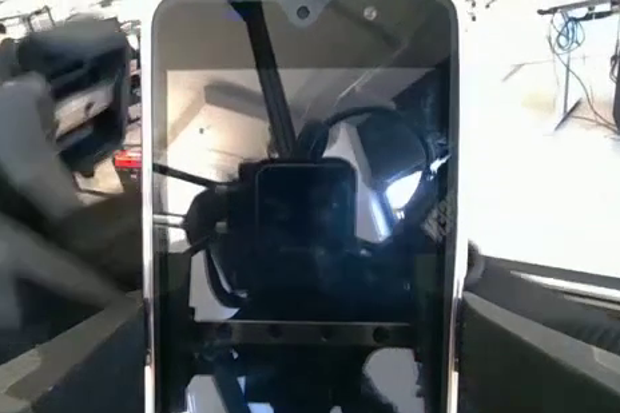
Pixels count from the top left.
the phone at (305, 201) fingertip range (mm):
29
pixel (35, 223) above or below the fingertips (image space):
above
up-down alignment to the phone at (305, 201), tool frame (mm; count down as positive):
-26
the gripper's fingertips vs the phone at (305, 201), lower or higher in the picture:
lower
